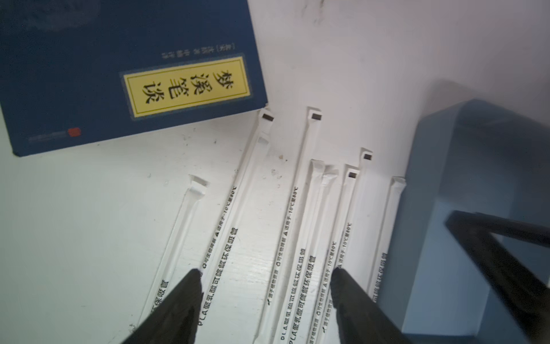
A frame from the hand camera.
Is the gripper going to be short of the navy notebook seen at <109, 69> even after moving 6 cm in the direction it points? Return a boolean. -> true
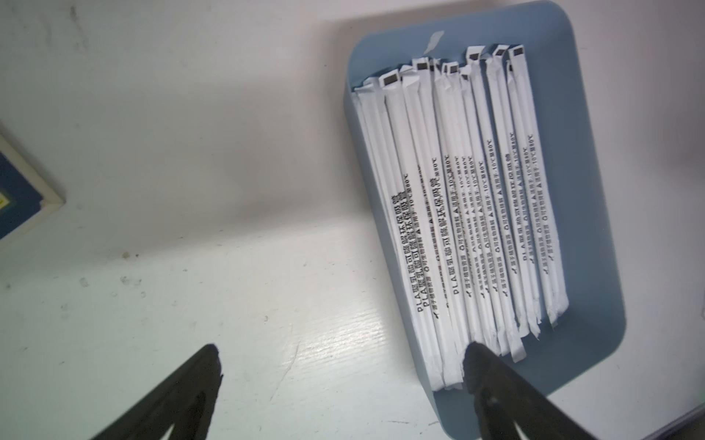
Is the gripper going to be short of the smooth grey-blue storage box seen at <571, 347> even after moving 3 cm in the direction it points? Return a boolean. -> true
